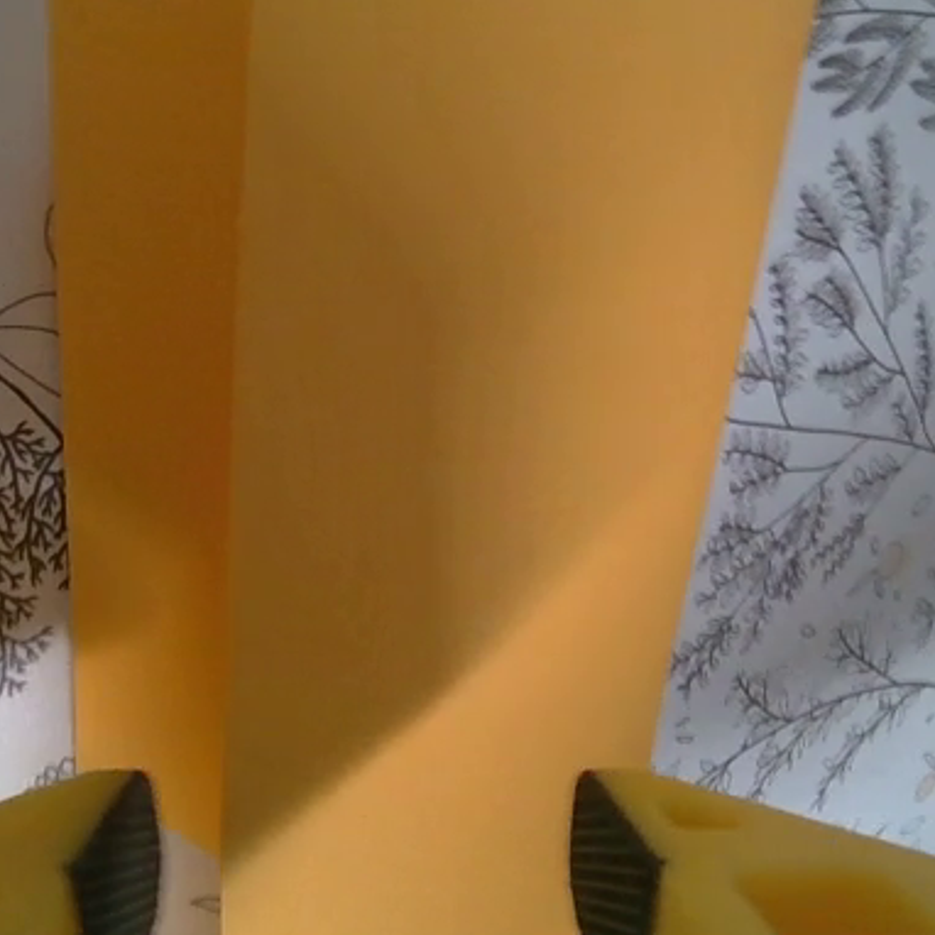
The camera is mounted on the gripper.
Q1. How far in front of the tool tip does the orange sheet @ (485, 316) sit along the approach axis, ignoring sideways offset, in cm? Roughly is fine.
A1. Approx. 5 centimeters.

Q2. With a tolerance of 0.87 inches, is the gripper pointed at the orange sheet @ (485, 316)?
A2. No.

